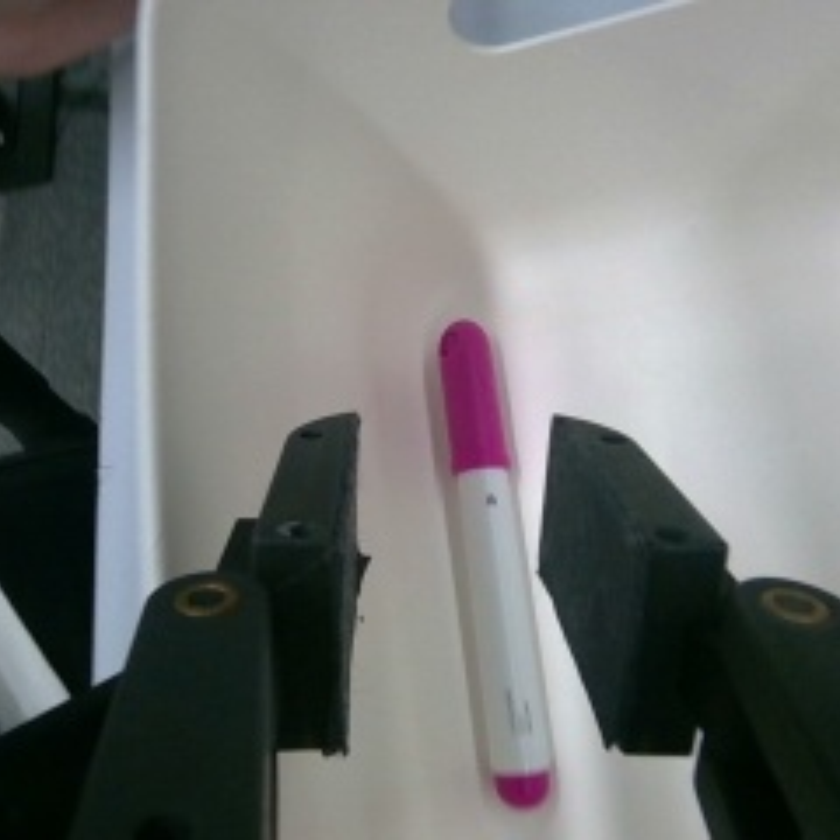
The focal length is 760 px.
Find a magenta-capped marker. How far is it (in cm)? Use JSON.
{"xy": [467, 376], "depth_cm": 21.7}
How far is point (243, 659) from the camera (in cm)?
6.0
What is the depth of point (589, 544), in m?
0.086
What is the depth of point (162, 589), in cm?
6.8
